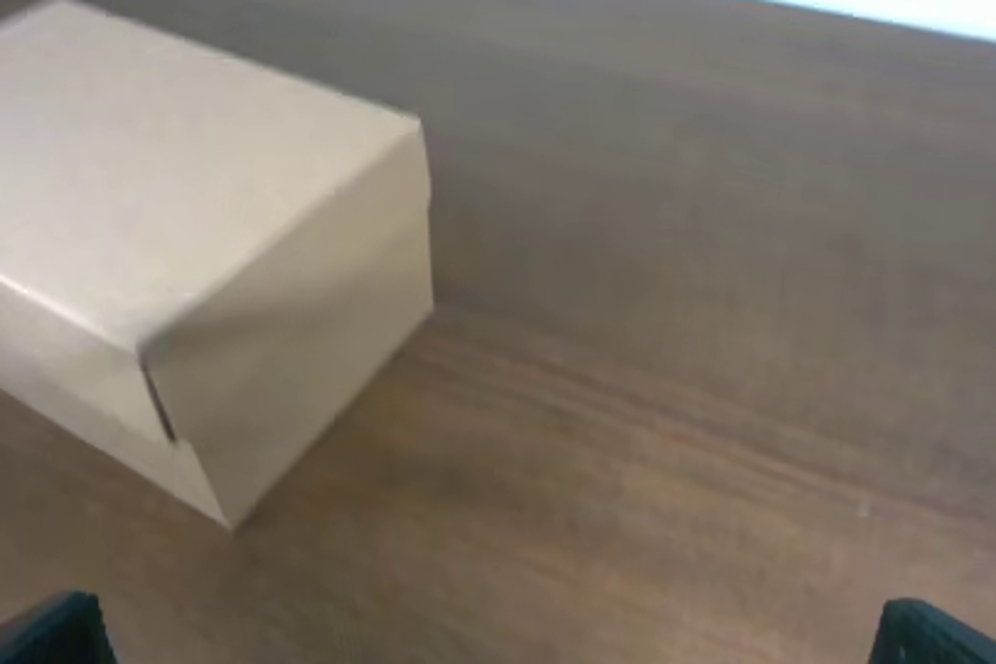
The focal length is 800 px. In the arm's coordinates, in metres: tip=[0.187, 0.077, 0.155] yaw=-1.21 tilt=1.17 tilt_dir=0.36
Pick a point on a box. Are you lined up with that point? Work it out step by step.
Box: at (143, 256)
Spot straight below the gripper: below the picture
Gap right in the picture ~ -0.104 m
Gap up in the picture ~ 0.139 m
Picture right, in the arm's axes = (cos(yaw), sin(yaw)) = (cos(-1.21), sin(-1.21)) = (0.353, -0.936)
Picture up, in the arm's axes = (-sin(yaw), cos(yaw)) = (0.936, 0.353)
Move = gap right * picture right + gap up * picture up = -0.104 * (0.353, -0.936) + 0.139 * (0.936, 0.353) = (0.093, 0.146) m
New position = tip + move = (0.187, 0.077) + (0.093, 0.146) = (0.280, 0.223) m
Length of the move = sqrt(0.093**2 + 0.146**2) = 0.173 m
Lined up (within 0.02 m)? 0.173 >= 0.02, so no
